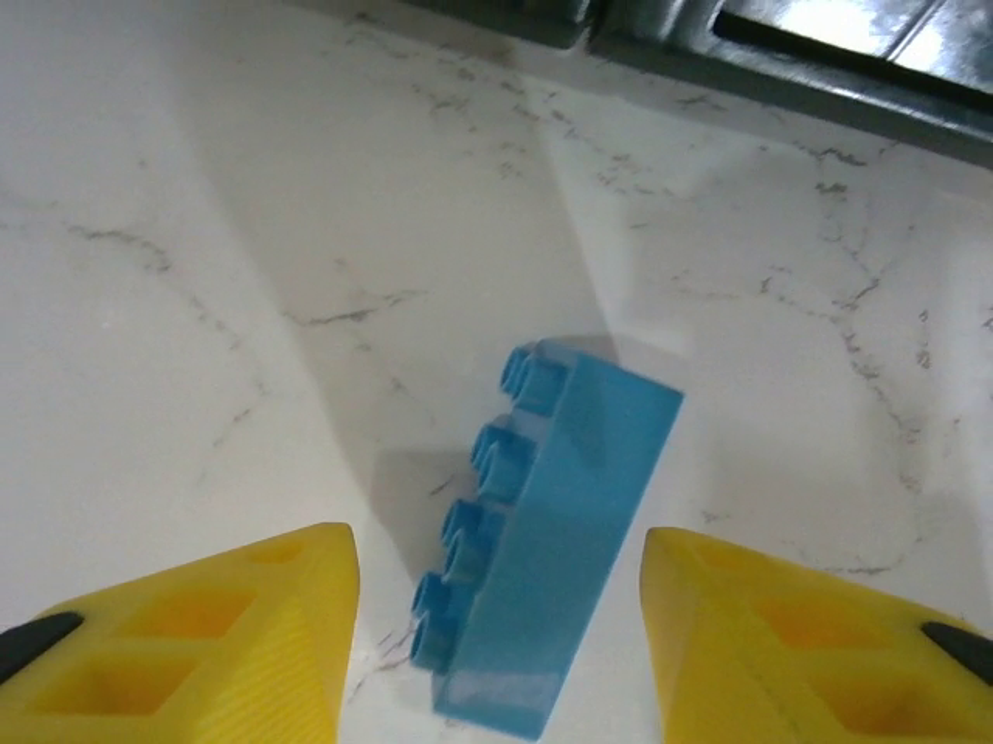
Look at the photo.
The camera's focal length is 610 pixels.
gripper opening for the blue lego brick = 1.2 inches.
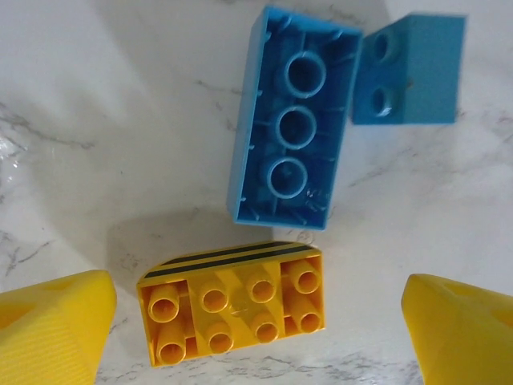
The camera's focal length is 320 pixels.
gripper opening for the yellow lego located at 218,301 = 1.4 inches.
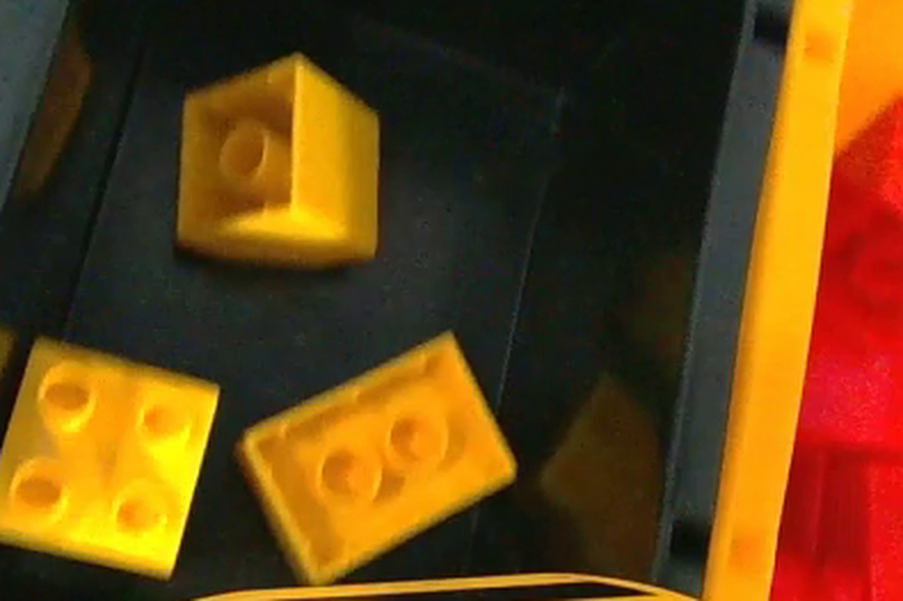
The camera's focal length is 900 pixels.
gripper opening for the yellow brick located at 97,474 = 1.2 inches.
